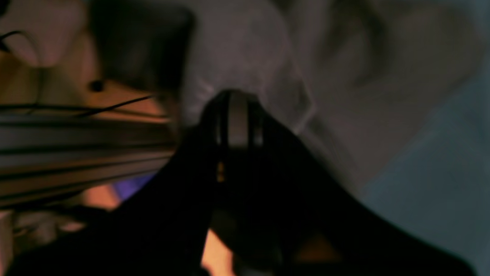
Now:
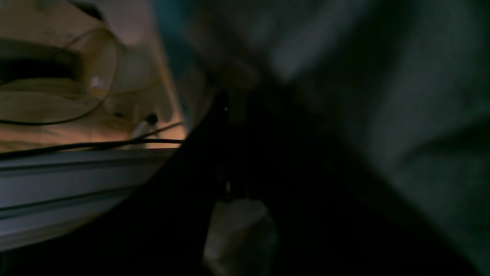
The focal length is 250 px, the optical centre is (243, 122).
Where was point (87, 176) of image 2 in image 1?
[49, 132]
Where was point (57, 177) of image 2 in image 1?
[18, 131]
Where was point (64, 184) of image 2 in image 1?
[27, 137]
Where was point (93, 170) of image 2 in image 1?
[54, 128]
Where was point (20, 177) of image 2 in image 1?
out of view
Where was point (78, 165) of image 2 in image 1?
[37, 122]
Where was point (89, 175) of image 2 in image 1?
[51, 131]
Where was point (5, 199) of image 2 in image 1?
out of view
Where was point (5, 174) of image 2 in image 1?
out of view
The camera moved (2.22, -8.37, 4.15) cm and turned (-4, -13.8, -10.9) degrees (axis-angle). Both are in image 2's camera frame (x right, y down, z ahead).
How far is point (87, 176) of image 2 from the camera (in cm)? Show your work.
Match in image 1: (49, 132)
Lens distortion: small
Corrected for the turn = (49, 132) rotated by (4, 13.8, 10.9) degrees = (134, 88)
Disparity in y = 88 - 176 = -88 px
Pixels from centre = 88 - 122 = -34 px
Depth = (focal length × move down - pixels from centre × move ahead) / disparity = (250 × (-8.37) - (-34) × 4.15) / (-88) = (-2092.5 - (-141.1)) / (-88) = -1951.4 / (-88) = 22.2 cm
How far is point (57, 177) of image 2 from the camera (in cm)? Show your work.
Match in image 1: (18, 131)
Lens distortion: small
Corrected for the turn = (18, 131) rotated by (4, 13.8, 10.9) degrees = (111, 82)
Disparity in y = 82 - 177 = -95 px
Pixels from centre = 82 - 122 = -40 px
Depth = (focal length × move down - pixels from centre × move ahead) / disparity = (250 × (-8.37) - (-40) × 4.15) / (-95) = (-2092.5 - (-166)) / (-95) = -1926.5 / (-95) = 20.3 cm
